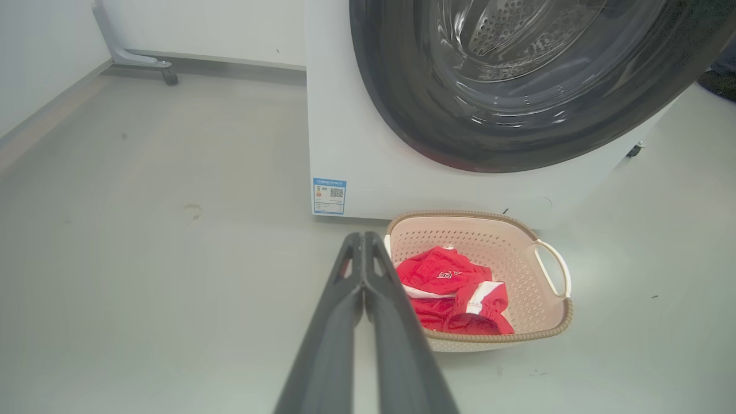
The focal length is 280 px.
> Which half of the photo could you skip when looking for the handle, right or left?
left
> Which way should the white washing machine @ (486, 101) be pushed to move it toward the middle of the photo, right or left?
left
